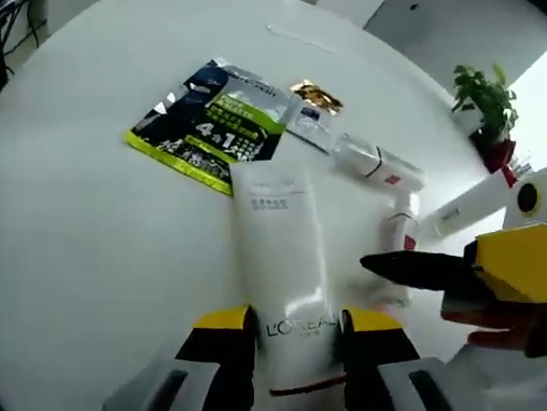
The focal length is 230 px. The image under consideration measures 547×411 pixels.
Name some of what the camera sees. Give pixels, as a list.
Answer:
- potted plant [488, 104]

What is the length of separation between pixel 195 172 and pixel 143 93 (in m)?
0.111

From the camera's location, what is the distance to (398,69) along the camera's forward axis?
1.980ft

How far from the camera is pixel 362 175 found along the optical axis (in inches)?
8.80

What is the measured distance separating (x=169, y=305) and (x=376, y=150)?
0.743 ft

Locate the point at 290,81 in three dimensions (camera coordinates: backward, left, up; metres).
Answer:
(-0.267, -0.019, 0.162)

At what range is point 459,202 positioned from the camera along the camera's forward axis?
21.2cm

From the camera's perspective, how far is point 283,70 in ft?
0.909

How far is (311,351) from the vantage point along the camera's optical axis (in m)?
0.093

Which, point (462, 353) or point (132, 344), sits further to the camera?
point (462, 353)

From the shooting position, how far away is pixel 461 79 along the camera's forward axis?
2.020 ft

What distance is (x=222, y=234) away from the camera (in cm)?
15.0

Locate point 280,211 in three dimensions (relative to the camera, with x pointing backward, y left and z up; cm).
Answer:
(-13.8, -0.4, -0.4)

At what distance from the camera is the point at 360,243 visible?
187 mm

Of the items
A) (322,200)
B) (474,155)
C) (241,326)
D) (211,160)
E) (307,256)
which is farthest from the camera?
(474,155)

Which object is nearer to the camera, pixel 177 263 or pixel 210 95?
pixel 177 263

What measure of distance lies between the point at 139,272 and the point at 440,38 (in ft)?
10.634

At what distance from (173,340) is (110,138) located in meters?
0.157
